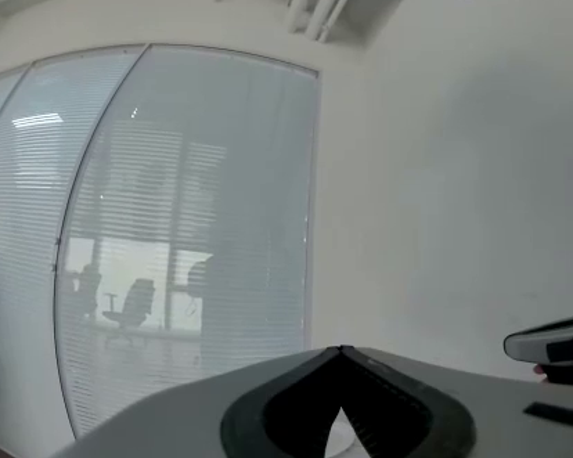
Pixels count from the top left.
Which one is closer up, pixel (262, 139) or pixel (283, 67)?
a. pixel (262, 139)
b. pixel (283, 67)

a

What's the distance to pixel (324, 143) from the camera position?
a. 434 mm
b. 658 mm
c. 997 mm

c

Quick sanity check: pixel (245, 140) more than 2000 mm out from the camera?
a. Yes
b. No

b

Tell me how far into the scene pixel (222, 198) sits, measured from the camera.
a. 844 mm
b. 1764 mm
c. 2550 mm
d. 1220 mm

a

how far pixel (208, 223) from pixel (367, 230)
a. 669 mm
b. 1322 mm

a

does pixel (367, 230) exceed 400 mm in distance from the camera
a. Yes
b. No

a

